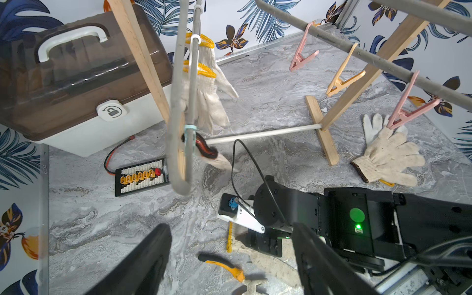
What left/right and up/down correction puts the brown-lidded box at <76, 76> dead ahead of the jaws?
left by 29.0 cm, up by 4.7 cm

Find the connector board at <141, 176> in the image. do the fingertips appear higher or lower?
lower

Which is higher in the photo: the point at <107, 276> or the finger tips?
the finger tips

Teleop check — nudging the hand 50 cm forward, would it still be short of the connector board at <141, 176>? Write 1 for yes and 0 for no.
0

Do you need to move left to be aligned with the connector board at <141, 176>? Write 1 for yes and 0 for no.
1

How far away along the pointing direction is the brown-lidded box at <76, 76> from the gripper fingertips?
26.0 cm

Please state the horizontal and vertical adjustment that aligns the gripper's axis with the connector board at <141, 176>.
left by 23.5 cm, down by 18.4 cm

